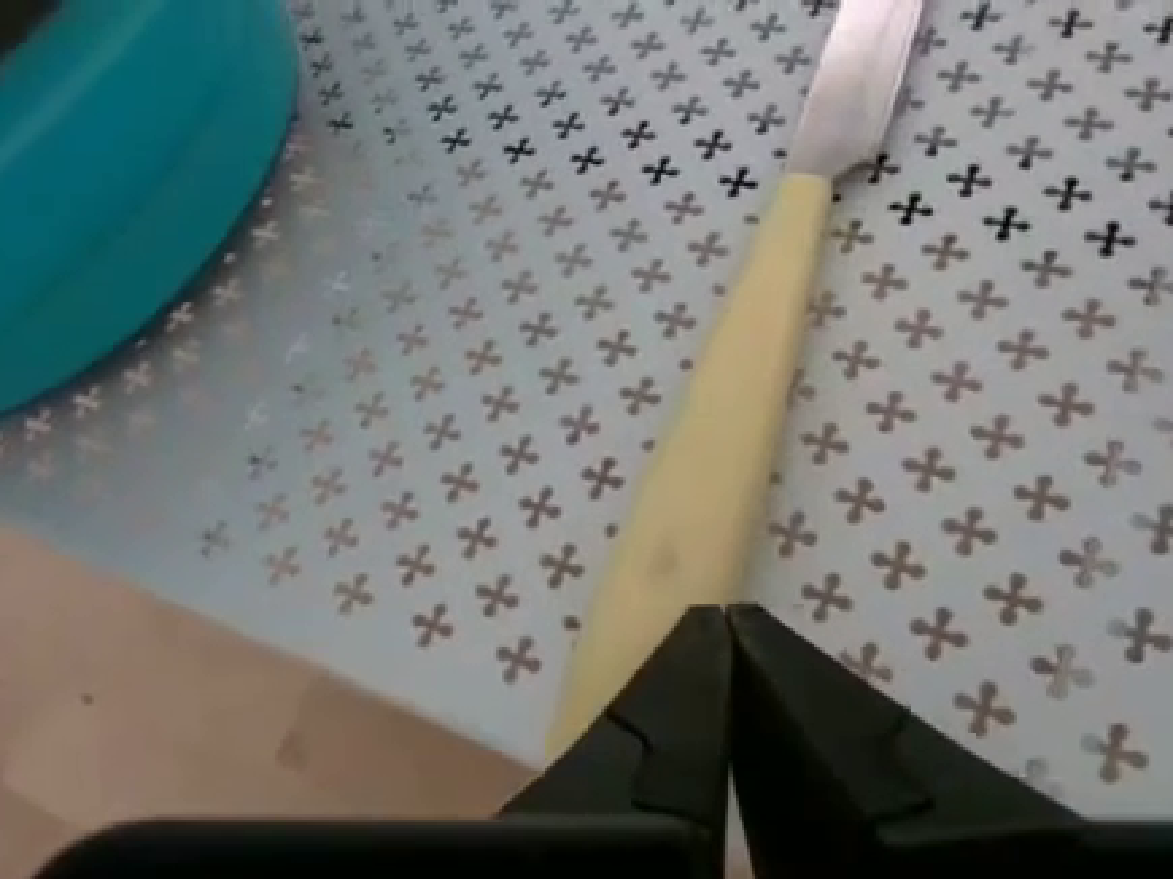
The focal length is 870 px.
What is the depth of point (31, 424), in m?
0.173
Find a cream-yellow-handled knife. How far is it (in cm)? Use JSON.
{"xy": [688, 535], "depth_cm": 12.7}
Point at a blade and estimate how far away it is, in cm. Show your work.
Position in the image: (866, 52)
Endpoints: (818, 72), (897, 99)
Size in the image = sqrt((897 - 818)^2 + (99 - 72)^2) = 83 px
Actual size ≈ 1.7 cm
Distance = focal length * actual size / size in the image = 870 * 1.7 / 83 = 17.8 cm
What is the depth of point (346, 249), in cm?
17.6
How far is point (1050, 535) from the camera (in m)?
0.119
